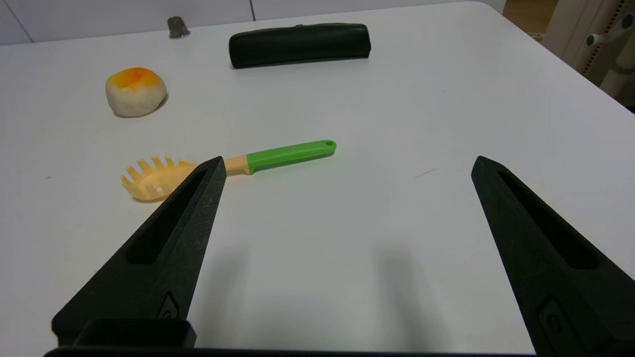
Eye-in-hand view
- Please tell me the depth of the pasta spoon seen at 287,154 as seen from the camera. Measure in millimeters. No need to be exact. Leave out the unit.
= 298
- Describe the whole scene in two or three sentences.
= Two black gripper fingers reach over a white tabletop. On the table are a yellow slotted pasta spoon with a green handle, a pale bun-like object with an orange-brown top, a long black case and a small dark object near the back edge.
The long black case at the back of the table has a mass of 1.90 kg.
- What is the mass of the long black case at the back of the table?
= 1.90 kg
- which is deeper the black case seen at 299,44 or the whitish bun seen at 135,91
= black case
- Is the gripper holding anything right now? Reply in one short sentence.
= No, the gripper is open and holding nothing.
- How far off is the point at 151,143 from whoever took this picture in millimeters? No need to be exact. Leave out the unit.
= 347
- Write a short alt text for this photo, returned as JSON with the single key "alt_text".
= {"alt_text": "A robot gripper's view of a white table with several scattered objects on it"}
